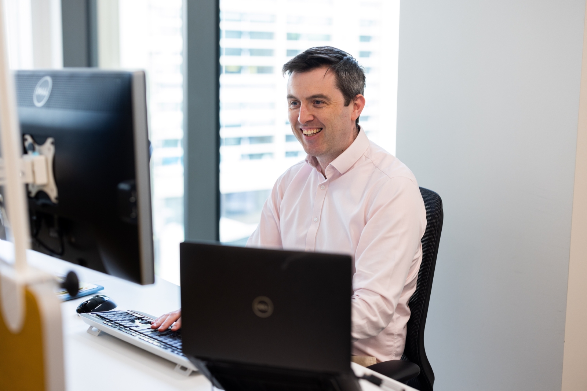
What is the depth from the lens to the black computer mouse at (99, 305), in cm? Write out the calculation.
Edges: (76, 309), (116, 305)
True size across the line of sight: about 10.8 cm
Apparent size = sqrt((116 - 76)^2 + (309 - 305)^2) = 40 px
Focal length: about 520 px
Distance from the camera = focal length * true size / apparent size = 520 * 10.8 / 40 = 140.4 cm
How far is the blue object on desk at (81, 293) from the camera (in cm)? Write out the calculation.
Edges: (58, 298), (103, 286)
True size across the line of sight: about 14.0 cm
Apparent size = sqrt((103 - 58)^2 + (298 - 286)^2) = 47 px
Distance from the camera = focal length * true size / apparent size = 520 * 14.0 / 47 = 154.9 cm
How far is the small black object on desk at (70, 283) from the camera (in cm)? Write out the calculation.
Edges: (74, 271), (62, 288)
True size across the line of sight: about 3.7 cm
Apparent size = sqrt((74 - 62)^2 + (288 - 271)^2) = 21 px
Distance from the camera = focal length * true size / apparent size = 520 * 3.7 / 21 = 91.6 cm
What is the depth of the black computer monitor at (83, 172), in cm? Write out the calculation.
Edges: (81, 69), (90, 268)
True size across the line of sight: about 36.2 cm
Apparent size = sqrt((90 - 81)^2 + (268 - 69)^2) = 199 px
Distance from the camera = focal length * true size / apparent size = 520 * 36.2 / 199 = 94.6 cm
